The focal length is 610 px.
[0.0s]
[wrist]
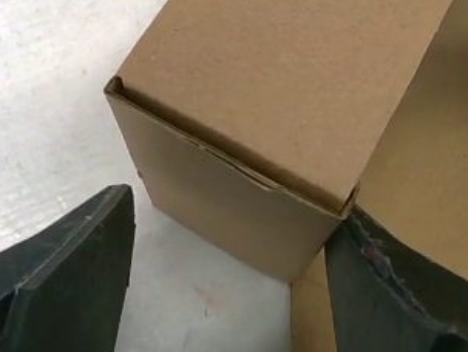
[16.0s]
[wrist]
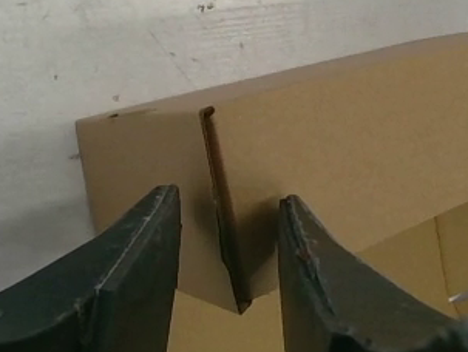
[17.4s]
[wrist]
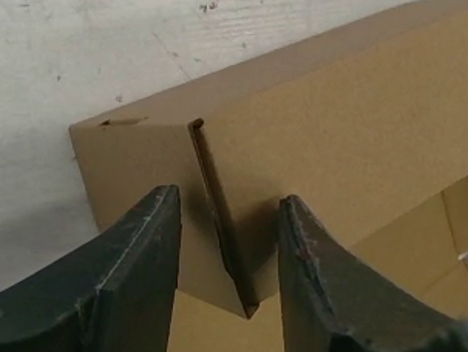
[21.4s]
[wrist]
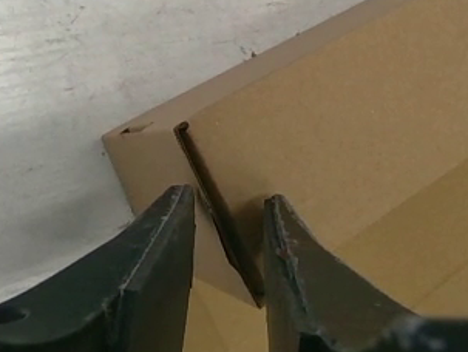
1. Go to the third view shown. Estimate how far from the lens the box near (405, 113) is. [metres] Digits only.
0.174
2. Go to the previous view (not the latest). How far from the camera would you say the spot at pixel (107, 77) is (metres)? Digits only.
0.219
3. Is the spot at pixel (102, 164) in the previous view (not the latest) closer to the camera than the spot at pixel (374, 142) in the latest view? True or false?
False
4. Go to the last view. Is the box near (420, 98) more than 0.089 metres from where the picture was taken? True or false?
True
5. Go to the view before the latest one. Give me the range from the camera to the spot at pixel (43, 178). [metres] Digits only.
0.209
